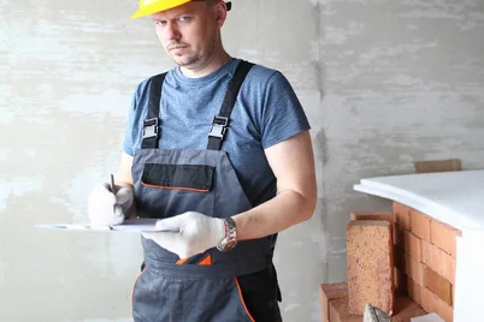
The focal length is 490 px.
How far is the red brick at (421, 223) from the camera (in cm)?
199.5
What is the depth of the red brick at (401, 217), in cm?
219.5
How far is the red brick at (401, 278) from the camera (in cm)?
222.1
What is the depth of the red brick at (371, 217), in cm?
223.4
